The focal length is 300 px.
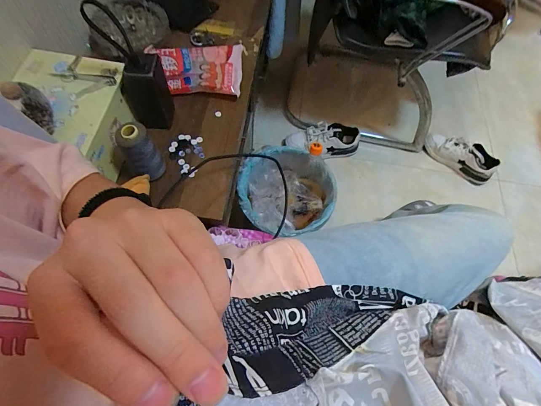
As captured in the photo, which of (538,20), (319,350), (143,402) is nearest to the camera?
(143,402)

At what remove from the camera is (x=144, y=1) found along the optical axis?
1.961ft

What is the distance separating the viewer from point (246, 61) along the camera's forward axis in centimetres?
66.4

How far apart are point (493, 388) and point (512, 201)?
3.524 feet

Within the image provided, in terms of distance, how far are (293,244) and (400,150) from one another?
0.94 metres

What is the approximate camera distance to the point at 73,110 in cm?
45.0

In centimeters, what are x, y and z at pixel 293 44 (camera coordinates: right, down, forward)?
(8.6, -60.2, 115.0)

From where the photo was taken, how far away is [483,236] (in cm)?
48.1

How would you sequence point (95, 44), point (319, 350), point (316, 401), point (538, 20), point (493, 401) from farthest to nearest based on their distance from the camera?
1. point (538, 20)
2. point (95, 44)
3. point (493, 401)
4. point (319, 350)
5. point (316, 401)

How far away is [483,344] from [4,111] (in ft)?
1.84

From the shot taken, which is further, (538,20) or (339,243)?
(538,20)

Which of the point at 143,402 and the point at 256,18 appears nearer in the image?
the point at 143,402

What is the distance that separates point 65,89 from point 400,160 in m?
1.10

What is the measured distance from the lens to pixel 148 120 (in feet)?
1.80

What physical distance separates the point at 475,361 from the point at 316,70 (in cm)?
127.7

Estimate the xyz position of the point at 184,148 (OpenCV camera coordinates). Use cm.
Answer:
(-15.7, -9.9, 55.6)

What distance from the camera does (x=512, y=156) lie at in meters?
1.22

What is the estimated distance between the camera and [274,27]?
85.3 cm

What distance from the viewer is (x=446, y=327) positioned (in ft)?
1.23

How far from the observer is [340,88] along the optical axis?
1519mm

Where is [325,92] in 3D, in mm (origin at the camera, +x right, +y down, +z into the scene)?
(276, -550, 1506)

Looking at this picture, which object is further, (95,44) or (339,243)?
(95,44)

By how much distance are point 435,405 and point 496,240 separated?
0.990ft
